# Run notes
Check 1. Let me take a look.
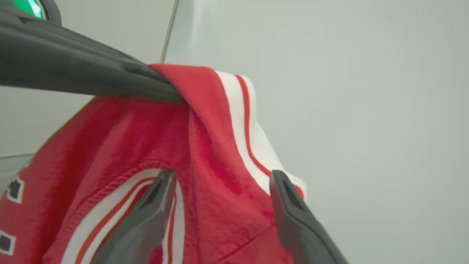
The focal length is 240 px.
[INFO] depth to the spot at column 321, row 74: 68.4 centimeters
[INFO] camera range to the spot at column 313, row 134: 67.4 centimeters
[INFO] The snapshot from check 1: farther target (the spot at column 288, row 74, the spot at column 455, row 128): the spot at column 288, row 74
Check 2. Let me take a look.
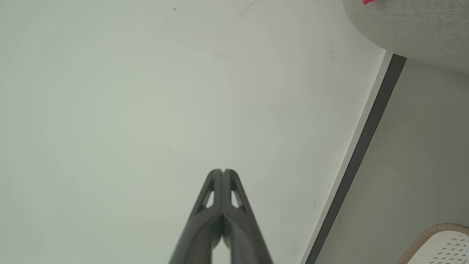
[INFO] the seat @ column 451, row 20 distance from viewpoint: 20.2 centimeters
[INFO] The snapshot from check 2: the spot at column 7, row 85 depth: 59.3 centimeters
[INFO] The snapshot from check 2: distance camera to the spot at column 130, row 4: 54.8 centimeters
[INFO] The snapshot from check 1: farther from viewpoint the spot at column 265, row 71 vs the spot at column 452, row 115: the spot at column 265, row 71
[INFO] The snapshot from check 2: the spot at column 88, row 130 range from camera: 66.1 centimeters
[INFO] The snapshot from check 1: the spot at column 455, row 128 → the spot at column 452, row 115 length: 2.7 centimeters
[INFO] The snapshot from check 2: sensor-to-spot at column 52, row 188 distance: 72.9 centimeters
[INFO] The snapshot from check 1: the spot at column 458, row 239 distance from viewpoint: 45.8 centimeters
